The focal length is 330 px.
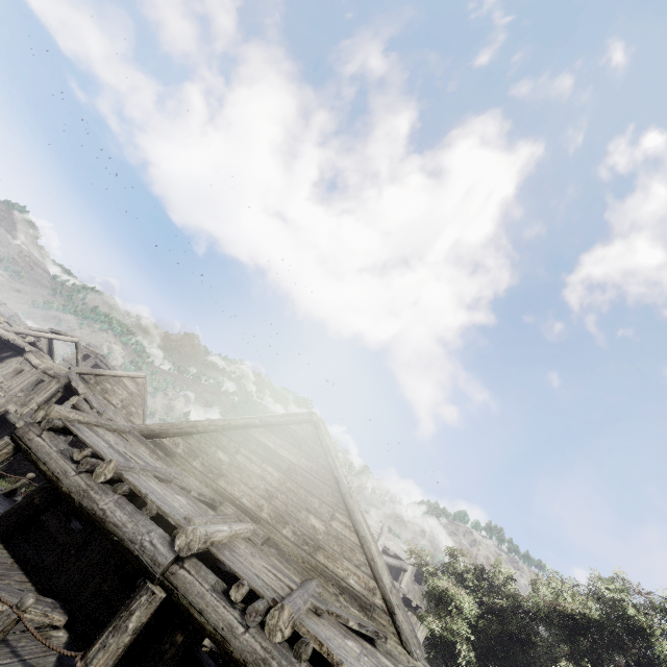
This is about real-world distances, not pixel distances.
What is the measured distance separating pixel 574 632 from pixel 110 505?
17323mm

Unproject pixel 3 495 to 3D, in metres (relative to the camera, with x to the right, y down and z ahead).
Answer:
(-9.33, 4.59, 9.44)

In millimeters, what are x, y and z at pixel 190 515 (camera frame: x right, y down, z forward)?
(-2706, 3434, 6297)

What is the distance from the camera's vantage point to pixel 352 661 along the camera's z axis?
4.85 m

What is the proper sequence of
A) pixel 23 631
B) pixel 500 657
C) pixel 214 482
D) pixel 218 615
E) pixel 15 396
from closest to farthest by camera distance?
1. pixel 218 615
2. pixel 23 631
3. pixel 214 482
4. pixel 500 657
5. pixel 15 396

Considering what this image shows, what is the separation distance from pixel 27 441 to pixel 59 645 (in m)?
3.61

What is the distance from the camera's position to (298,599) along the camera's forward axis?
5.37 metres

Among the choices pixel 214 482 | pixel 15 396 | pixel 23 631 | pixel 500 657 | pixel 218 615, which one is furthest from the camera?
pixel 15 396

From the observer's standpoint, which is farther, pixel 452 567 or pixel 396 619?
pixel 452 567

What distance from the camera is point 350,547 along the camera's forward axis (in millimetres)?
7328

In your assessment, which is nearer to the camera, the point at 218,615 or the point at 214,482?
the point at 218,615

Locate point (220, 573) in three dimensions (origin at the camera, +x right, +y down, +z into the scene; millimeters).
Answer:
(-2250, 4781, 6637)

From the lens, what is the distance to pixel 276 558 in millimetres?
7148

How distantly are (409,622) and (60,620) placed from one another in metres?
6.40

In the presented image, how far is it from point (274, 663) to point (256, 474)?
4199 millimetres

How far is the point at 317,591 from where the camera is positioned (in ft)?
21.3

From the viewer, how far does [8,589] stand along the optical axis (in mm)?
5875

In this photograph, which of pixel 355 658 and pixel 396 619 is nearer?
pixel 355 658

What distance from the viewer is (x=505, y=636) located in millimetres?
14430

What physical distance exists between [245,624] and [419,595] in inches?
1011

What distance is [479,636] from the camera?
14.7 metres

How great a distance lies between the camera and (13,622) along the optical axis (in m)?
4.76

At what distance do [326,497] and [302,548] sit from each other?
1154 millimetres
